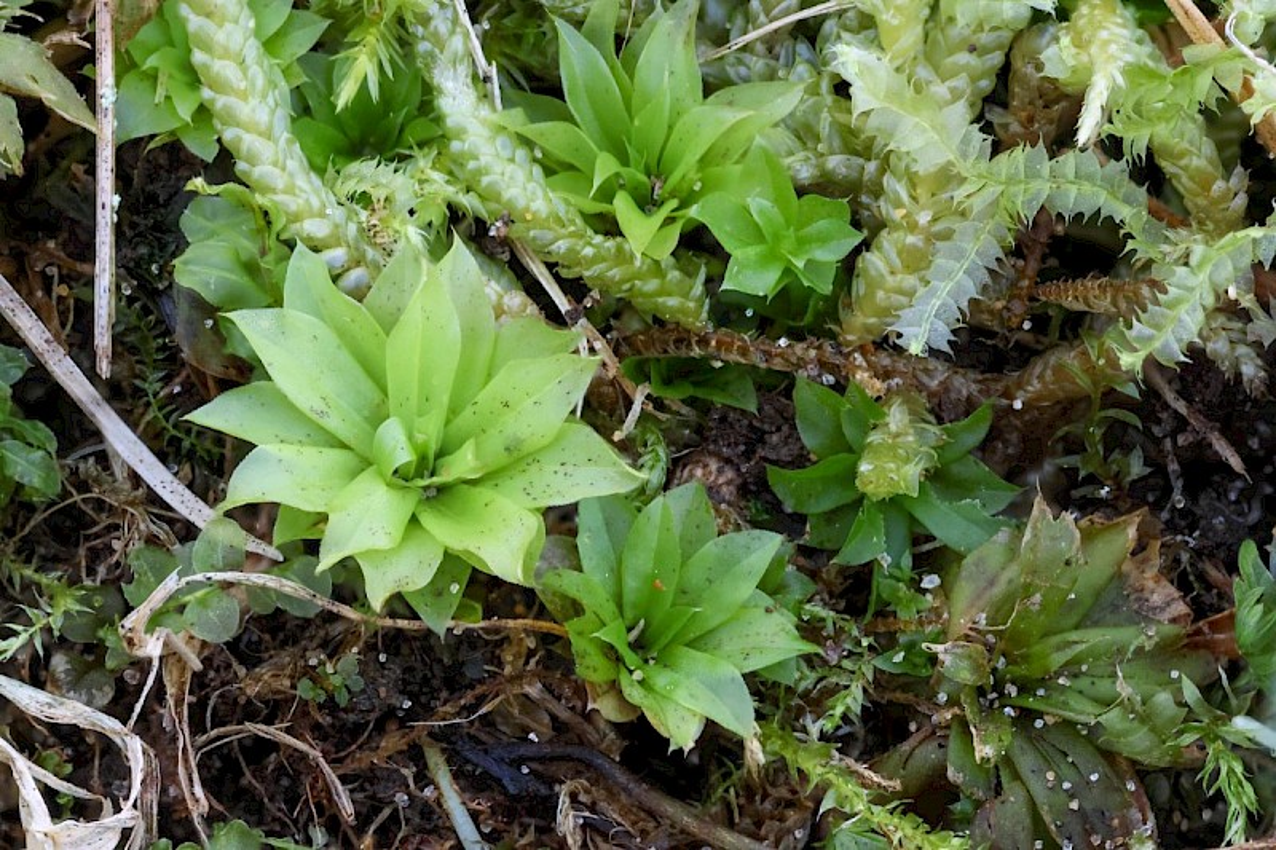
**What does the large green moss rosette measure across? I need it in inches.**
That'd be about 0.7 inches.

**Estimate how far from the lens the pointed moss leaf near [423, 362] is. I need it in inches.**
About 2.9 inches.

